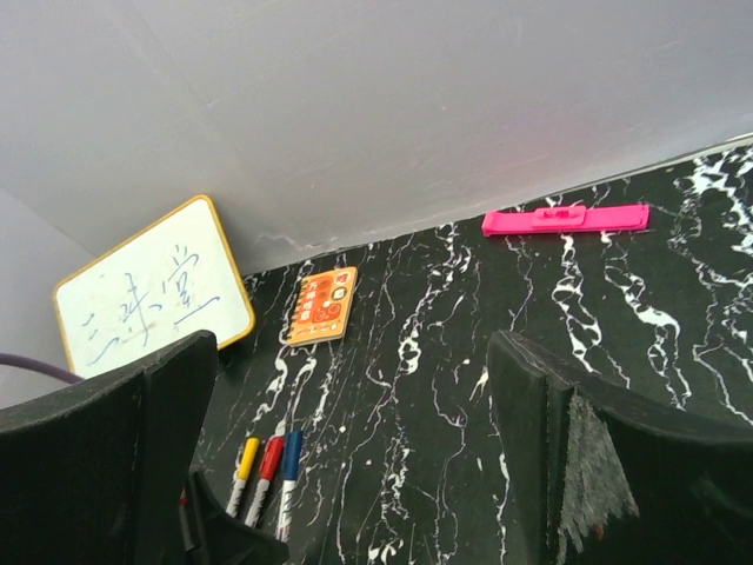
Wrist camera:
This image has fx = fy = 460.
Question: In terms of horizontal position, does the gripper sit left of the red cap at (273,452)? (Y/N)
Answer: N

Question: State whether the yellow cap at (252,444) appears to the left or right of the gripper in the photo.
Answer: Left

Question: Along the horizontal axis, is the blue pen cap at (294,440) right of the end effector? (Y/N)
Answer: N

